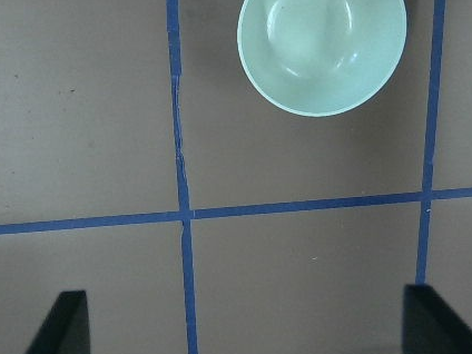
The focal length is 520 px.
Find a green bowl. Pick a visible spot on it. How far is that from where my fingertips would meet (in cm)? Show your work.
Where the fingertips would meet: pixel (241, 298), depth ≈ 16.0 cm
Green bowl: pixel (323, 29), depth ≈ 45.6 cm
Ahead = object depth - fingertip depth = 45.6 - 16.0 = 29.6 cm
Right of the fingertips ≈ 9.3 cm
Down from the fingertips ≈ -13.1 cm
Distance = √(ahead² + right² + down²) = √(29.6² + 9.3² + (-13.1)²) = 33.7 cm
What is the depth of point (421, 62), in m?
0.475
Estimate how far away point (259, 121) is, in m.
0.481
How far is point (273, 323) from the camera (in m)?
0.540
